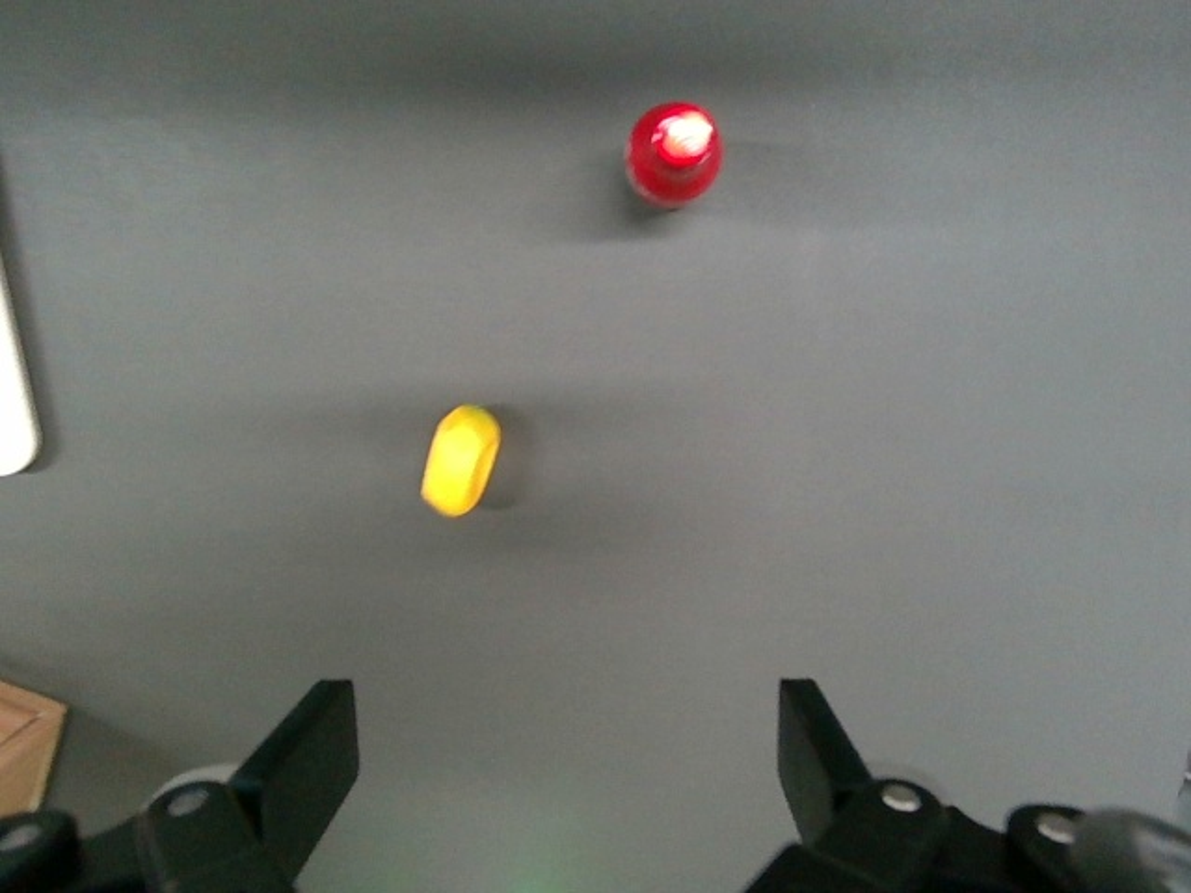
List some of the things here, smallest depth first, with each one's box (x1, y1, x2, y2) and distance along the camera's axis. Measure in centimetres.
red bottle: [625, 102, 722, 208]; 31.2 cm
yellow plastic object: [421, 406, 501, 517]; 50.1 cm
white rectangular object: [0, 262, 41, 476]; 54.3 cm

